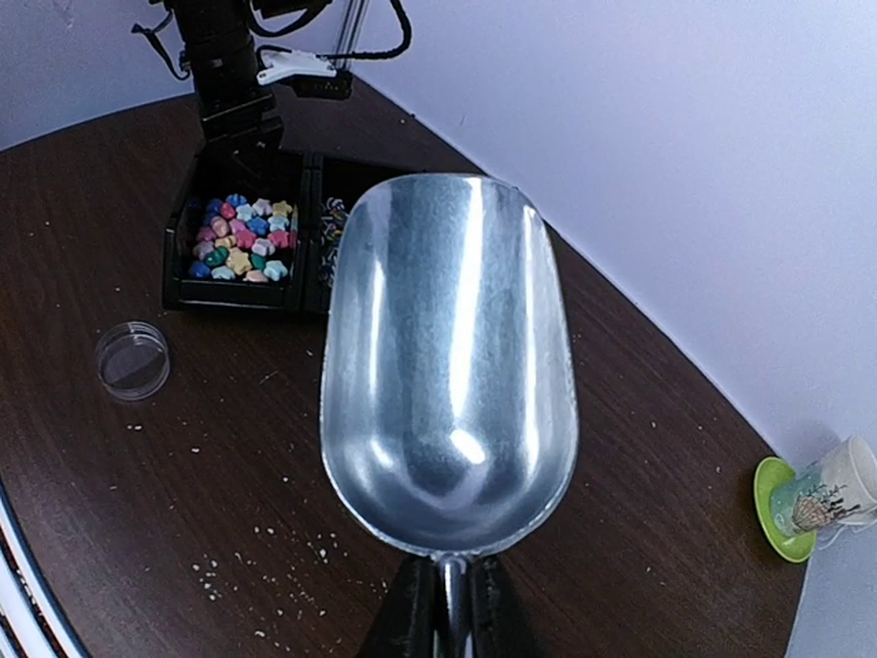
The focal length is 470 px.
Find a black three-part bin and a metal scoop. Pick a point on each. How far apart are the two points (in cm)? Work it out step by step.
Black three-part bin: pixel (306, 178), depth: about 41.6 cm
Metal scoop: pixel (448, 418), depth: about 11.2 cm
Offset in the image plane: about 21.1 cm
Depth offset = 41.6 - 11.2 = 30.4 cm
Distance = sqrt(offset in the image plane^2 + depth offset^2) = sqrt(21.1^2 + 30.4^2) = 37.0 cm
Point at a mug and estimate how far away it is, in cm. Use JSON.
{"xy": [836, 490], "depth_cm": 37.7}
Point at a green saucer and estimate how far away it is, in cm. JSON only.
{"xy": [772, 473], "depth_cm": 49.4}
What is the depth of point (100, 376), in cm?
30.2
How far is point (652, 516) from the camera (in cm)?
41.1
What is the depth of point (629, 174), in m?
0.570
